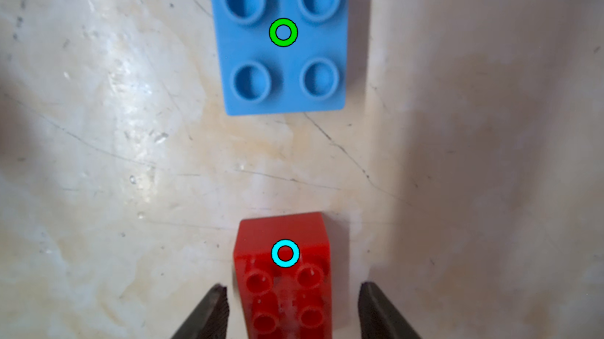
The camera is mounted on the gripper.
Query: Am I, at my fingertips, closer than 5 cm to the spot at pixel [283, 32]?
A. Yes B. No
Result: B.
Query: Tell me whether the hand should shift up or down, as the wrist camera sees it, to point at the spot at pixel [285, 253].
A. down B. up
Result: B.
